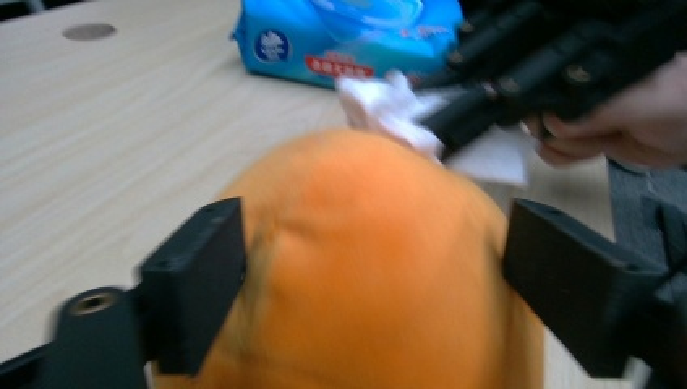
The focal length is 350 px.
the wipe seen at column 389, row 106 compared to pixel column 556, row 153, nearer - The wipe seen at column 389, row 106.
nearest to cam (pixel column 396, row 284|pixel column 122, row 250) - Pixel column 396, row 284.
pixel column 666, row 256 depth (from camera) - 110 cm.
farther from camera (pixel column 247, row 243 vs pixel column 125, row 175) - Pixel column 125, row 175.
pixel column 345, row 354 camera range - 10 cm.
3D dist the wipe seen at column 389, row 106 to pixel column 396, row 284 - 7 cm.
